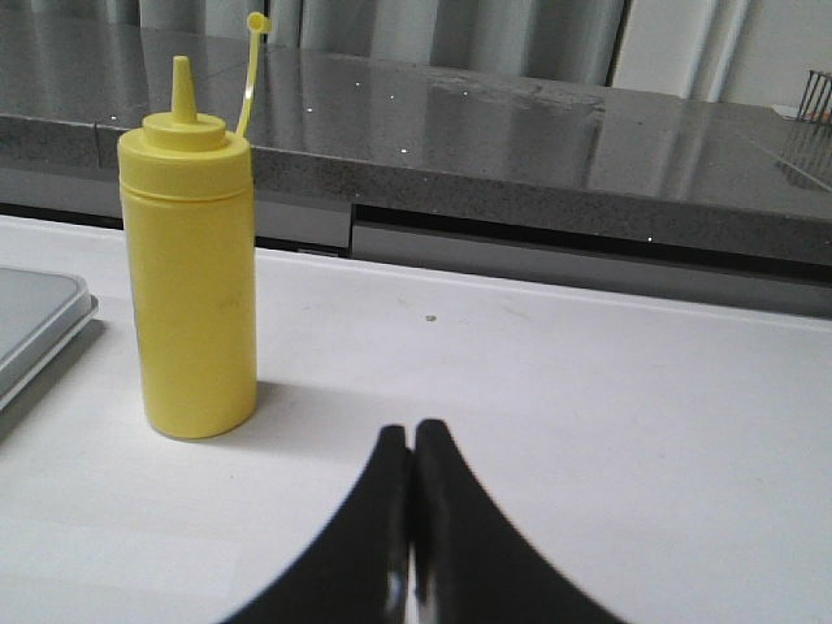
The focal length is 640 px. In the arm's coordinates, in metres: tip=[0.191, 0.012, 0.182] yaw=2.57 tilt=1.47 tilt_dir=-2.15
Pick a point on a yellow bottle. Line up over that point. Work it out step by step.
Yellow bottle: at (189, 287)
Going straight down, the gripper lands: below the picture
Error right in the picture ≈ -0.109 m
Error up in the picture ≈ 0.192 m
Picture right, in the arm's axes = (cos(yaw), sin(yaw)) = (cos(2.57), sin(2.57)) = (-0.841, 0.541)
Picture up, in the arm's axes = (-sin(yaw), cos(yaw)) = (-0.541, -0.841)
Move = error right * picture right + error up * picture up = -0.109 * (-0.841, 0.541) + 0.192 * (-0.541, -0.841) = (-0.012, -0.220) m
Target = tip + move = (0.191, 0.012) + (-0.012, -0.220) = (0.179, -0.208) m
Length of the move = sqrt((-0.012)^2 + (-0.220)^2) = 0.220 m
Lined up to begin with (within 0.02 m)? 0.220 >= 0.02, so no
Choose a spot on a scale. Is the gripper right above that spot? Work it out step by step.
Scale: at (33, 326)
Going straight down, the gripper lands: below the picture
Error right in the picture ≈ -0.220 m
Error up in the picture ≈ 0.241 m
Picture right, in the arm's axes = (cos(yaw), sin(yaw)) = (cos(2.57), sin(2.57)) = (-0.841, 0.541)
Picture up, in the arm's axes = (-sin(yaw), cos(yaw)) = (-0.541, -0.841)
Move = error right * picture right + error up * picture up = -0.220 * (-0.841, 0.541) + 0.241 * (-0.541, -0.841) = (0.055, -0.322) m
Target = tip + move = (0.191, 0.012) + (0.055, -0.322) = (0.246, -0.310) m
Length of the move = sqrt(0.055^2 + (-0.322)^2) = 0.327 m
Lined up (within 0.02 m)? 0.327 >= 0.02, so no
